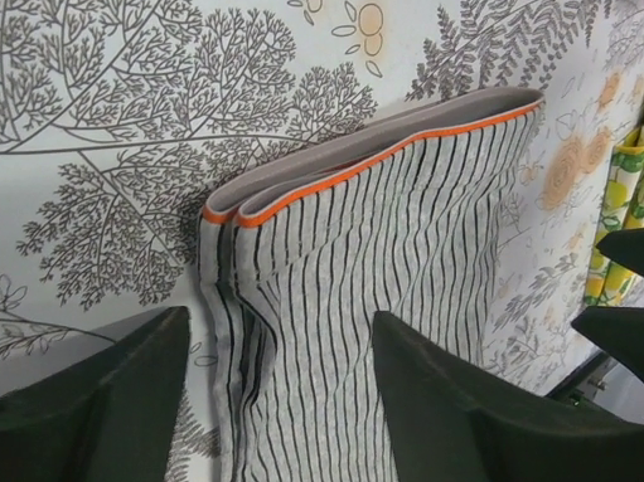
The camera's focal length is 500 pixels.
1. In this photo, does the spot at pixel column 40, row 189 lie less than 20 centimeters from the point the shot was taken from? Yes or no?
Yes
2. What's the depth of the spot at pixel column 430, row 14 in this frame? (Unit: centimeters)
Roughly 18.0 centimeters
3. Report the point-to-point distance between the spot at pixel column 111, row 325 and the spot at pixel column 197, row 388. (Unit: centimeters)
Roughly 4.4 centimeters
